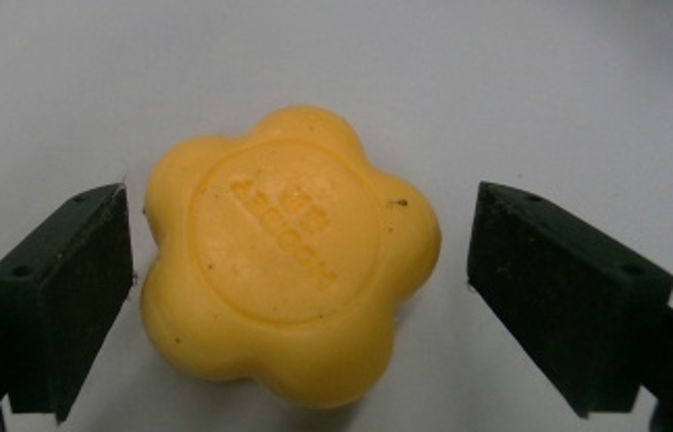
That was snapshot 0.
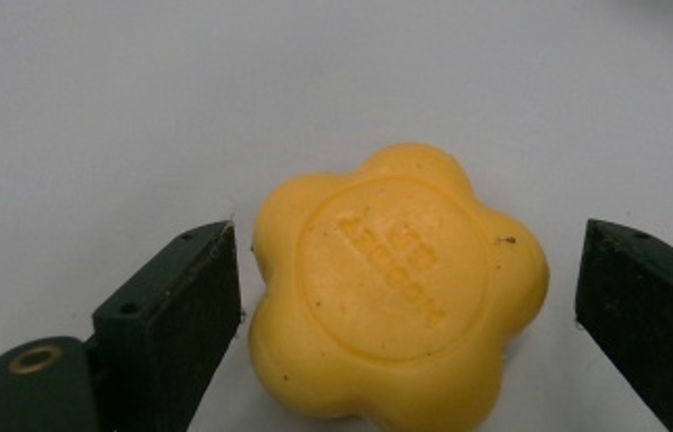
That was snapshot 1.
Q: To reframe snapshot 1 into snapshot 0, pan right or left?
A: right
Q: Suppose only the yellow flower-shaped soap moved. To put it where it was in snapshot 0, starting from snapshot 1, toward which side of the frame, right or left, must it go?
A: left
